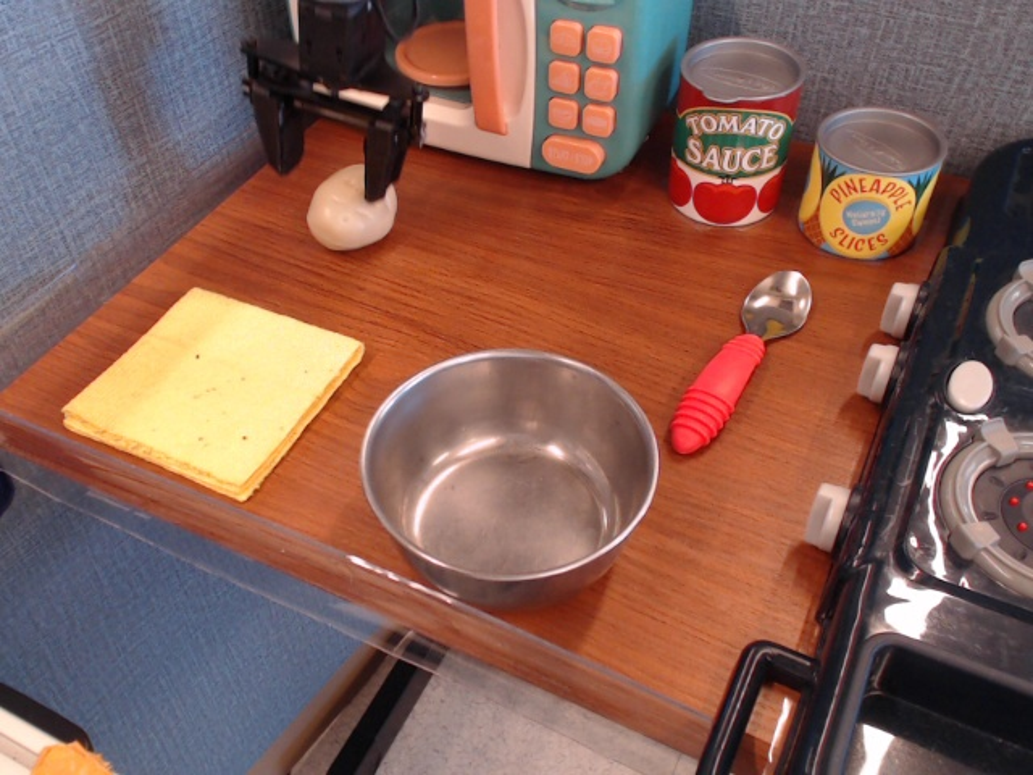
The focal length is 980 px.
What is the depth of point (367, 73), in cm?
50.4
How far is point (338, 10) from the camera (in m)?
0.469
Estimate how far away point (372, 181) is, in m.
0.524
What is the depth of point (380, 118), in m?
0.502
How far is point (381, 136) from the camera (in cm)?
50.3
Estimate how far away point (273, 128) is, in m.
0.521
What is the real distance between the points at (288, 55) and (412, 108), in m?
0.072
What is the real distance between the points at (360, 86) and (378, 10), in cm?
4.1
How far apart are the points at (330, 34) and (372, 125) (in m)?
0.048
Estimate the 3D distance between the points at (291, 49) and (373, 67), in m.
0.045
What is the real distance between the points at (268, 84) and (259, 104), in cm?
1.1
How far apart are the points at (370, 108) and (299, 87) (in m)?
0.041
